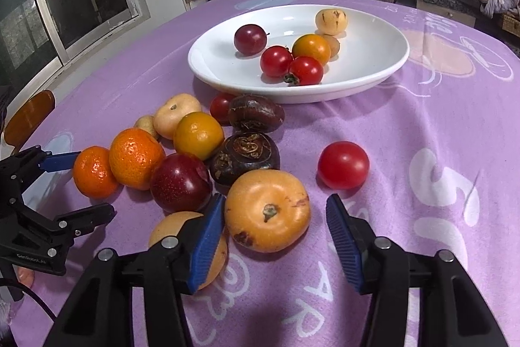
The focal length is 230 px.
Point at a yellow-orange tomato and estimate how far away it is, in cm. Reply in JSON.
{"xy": [311, 48], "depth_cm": 19.9}
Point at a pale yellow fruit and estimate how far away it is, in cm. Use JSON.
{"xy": [331, 20], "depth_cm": 25.6}
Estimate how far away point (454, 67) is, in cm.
23.2
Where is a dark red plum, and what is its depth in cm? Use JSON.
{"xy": [250, 39], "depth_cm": 24.2}
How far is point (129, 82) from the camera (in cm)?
30.4
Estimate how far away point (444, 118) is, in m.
0.172
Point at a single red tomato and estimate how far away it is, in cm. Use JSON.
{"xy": [343, 165], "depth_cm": 12.6}
